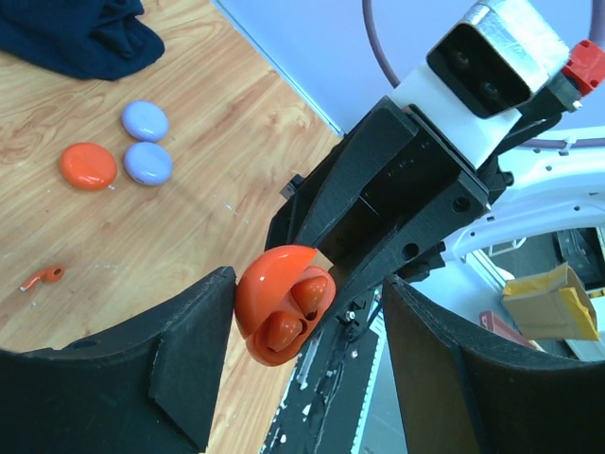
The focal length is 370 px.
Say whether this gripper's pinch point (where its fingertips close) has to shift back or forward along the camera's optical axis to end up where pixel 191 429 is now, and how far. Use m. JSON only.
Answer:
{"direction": "back", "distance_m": 0.054}

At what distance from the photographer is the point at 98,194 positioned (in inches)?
14.46

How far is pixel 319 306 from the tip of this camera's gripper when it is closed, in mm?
20

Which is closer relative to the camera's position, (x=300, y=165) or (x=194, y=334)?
(x=194, y=334)

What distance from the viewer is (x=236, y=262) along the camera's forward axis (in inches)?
17.43

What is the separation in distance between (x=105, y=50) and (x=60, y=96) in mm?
74

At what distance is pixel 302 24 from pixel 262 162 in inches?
12.02

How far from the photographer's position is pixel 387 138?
6.70 inches

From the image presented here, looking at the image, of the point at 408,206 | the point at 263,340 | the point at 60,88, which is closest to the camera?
the point at 263,340

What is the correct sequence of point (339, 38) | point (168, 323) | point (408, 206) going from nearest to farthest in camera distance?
point (168, 323) → point (408, 206) → point (339, 38)

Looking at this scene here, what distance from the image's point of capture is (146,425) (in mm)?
71

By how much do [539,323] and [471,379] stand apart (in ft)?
3.051

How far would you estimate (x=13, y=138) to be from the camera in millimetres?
336

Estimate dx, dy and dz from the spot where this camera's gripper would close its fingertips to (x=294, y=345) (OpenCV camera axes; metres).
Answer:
(-0.005, 0.030, 0.004)

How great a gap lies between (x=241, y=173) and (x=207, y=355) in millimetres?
412

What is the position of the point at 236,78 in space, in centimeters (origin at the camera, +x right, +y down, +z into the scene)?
(-11.0, -23.4, 56.5)

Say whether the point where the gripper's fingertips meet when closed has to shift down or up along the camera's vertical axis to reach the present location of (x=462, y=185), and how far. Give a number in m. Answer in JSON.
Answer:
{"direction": "up", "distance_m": 0.039}

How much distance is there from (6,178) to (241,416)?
12.35 inches

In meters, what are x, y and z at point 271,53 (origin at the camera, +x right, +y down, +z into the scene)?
(-0.071, -0.345, 0.717)

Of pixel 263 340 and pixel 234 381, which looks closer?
pixel 263 340

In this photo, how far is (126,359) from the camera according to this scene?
6.1 cm

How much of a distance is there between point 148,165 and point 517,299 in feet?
2.683

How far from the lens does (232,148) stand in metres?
0.505

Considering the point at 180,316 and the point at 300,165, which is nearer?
the point at 180,316

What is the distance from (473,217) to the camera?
0.175 meters

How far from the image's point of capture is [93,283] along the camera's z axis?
335mm

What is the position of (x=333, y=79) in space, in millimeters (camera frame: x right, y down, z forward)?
(48, -290, 709)
